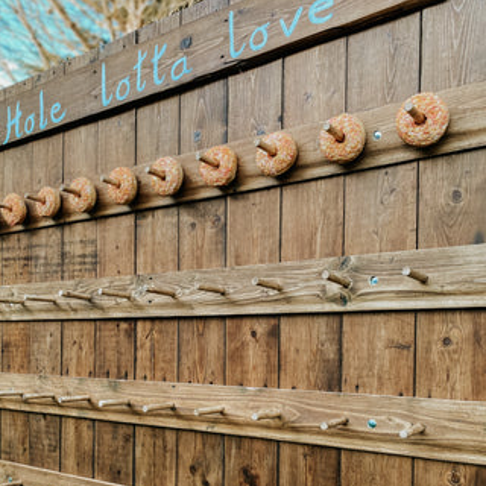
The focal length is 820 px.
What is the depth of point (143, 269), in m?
1.651
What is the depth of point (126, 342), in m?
1.681
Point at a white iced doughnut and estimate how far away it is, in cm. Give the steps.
Location: (426, 125)
Opposite edges: (403, 140), (441, 99)
Size in pixels = sqrt((441 - 403)^2 + (140 - 99)^2) = 56 px
True size: about 8.6 cm
Depth = focal length * true size / size in pixels = 820 * 8.6 / 56 = 125.9 cm
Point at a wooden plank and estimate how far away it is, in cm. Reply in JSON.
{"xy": [391, 330], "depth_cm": 132.8}
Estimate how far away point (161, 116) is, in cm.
163.6
